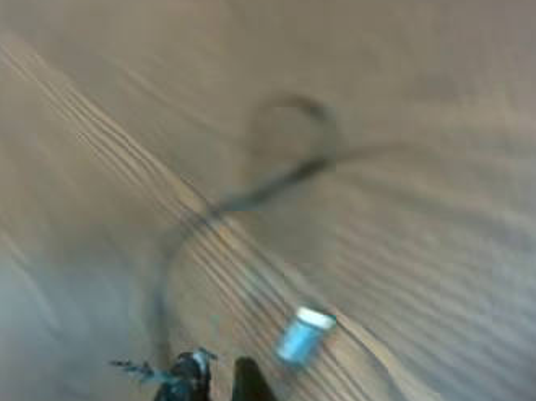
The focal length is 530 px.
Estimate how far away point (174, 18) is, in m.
0.437
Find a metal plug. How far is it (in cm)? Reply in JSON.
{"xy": [304, 336], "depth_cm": 27.1}
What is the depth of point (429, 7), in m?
0.271
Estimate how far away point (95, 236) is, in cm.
43.3
